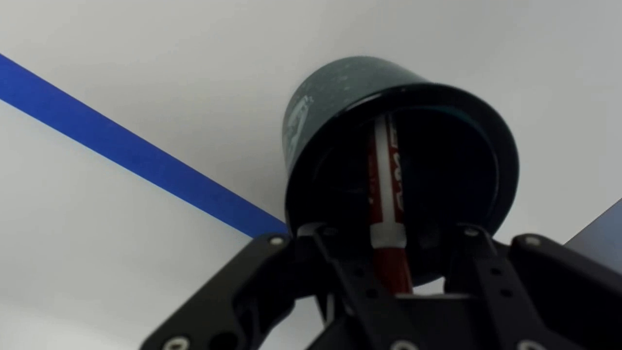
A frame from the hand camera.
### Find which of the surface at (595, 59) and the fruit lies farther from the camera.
Fruit not visible

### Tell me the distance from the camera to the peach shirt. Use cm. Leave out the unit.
No peach shirt in this image

### is there a red marker here
Reply YES or NO.
YES

